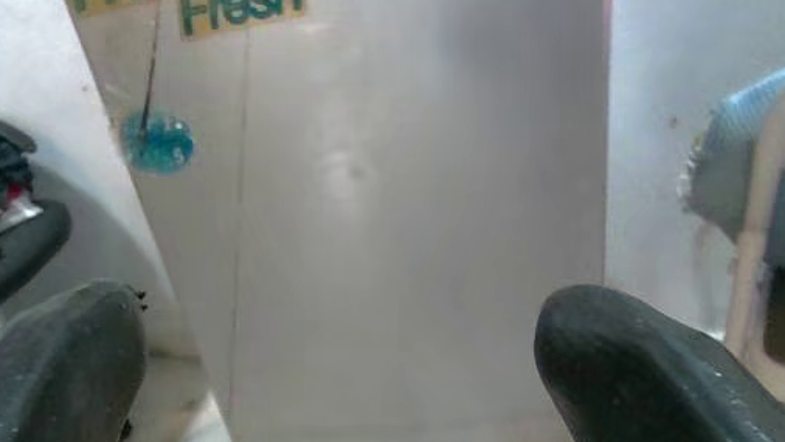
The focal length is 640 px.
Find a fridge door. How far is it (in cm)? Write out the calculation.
Position in the image: (413, 185)
Edges: (138, 194), (607, 194)
Apparent size = 607 - 138 = 469 px
Actual size ≈ 47.5 cm
Depth = focal length × actual size / apparent size = 640 × 47.5 / 469 = 64.8 cm
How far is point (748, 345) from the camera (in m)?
0.69
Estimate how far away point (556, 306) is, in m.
0.10
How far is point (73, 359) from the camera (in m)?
0.07
